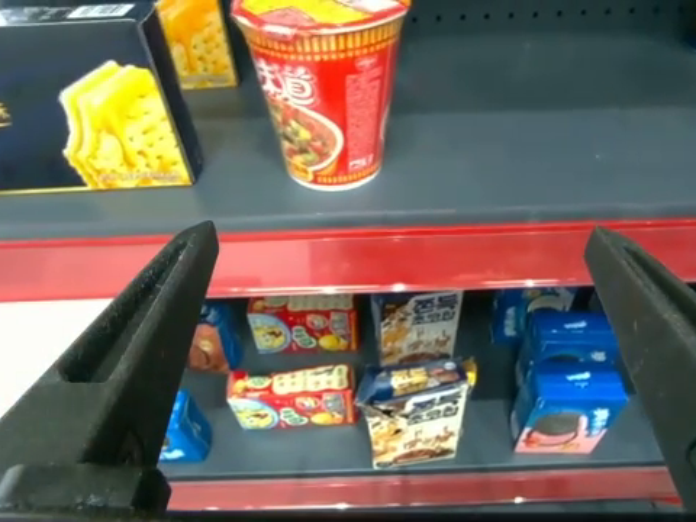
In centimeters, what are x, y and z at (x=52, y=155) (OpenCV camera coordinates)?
(-18.2, -6.5, 29.7)

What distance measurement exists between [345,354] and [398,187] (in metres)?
0.431

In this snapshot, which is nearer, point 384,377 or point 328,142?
point 328,142

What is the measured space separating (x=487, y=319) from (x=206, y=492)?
1.513ft

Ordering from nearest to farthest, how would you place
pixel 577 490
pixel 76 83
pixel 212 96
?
pixel 76 83
pixel 212 96
pixel 577 490

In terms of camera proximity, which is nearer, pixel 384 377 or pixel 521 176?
pixel 521 176

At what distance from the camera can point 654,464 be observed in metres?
0.566

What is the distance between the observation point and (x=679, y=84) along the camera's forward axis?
0.384 meters

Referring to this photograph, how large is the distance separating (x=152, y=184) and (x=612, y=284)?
0.283 meters

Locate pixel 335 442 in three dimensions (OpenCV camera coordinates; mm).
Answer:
(-15, 233, 604)

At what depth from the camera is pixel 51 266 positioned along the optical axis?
296 mm

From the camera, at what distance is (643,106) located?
1.178 ft

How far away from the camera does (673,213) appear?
0.278 meters

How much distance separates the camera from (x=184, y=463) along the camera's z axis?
599 mm

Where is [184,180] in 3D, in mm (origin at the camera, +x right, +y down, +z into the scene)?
(-106, -52, 312)

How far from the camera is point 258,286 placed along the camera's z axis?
0.975 feet

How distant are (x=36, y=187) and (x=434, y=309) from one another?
0.433 m

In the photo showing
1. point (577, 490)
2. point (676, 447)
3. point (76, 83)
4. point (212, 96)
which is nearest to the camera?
point (676, 447)

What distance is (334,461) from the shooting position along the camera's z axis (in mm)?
589

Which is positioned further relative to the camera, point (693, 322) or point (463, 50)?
point (463, 50)

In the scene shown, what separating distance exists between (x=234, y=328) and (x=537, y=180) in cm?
50.1

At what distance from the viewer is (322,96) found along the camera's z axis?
0.254 metres

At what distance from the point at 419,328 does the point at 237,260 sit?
0.370 m
